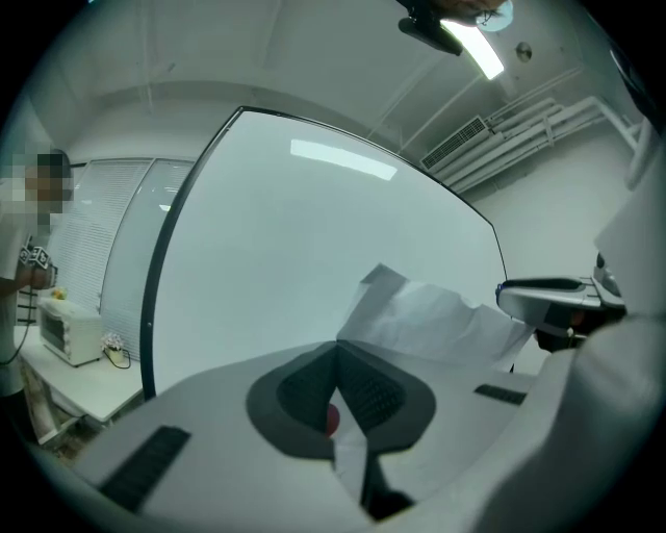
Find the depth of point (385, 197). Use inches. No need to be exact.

Depth: 12 inches.

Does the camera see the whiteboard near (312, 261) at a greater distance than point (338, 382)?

Yes

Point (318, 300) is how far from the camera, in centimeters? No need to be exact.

I'd estimate 21 centimeters.

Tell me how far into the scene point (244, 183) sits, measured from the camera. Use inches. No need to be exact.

8 inches from the camera.

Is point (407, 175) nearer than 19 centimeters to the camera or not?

No

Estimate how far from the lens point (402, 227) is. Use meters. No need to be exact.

Maybe 0.30 meters.

